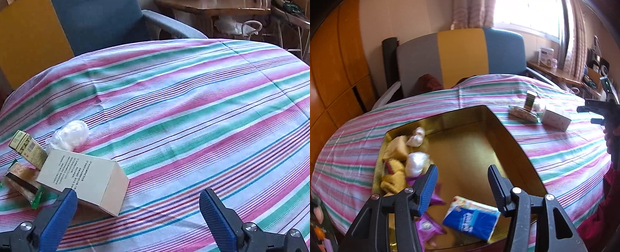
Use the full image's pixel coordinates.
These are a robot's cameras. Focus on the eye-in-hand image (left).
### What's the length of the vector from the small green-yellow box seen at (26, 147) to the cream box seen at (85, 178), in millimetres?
111 millimeters

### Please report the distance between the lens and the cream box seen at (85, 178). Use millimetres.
163 millimeters

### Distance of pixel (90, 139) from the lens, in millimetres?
262 millimeters

